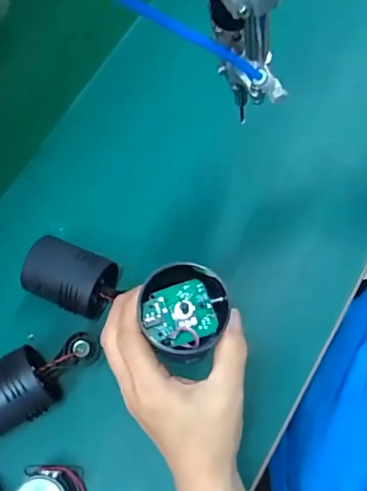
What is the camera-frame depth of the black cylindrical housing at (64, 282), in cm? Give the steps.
Edges: (25, 256), (117, 294)
True size across the view ≈ 9.0 cm
Apparent size = √((117 - 25)² + (294 - 256)²) = 100 px
Focal length ≈ 460 px
Depth = focal length · true size / apparent size = 460 · 9.0 / 100 = 41.4 cm
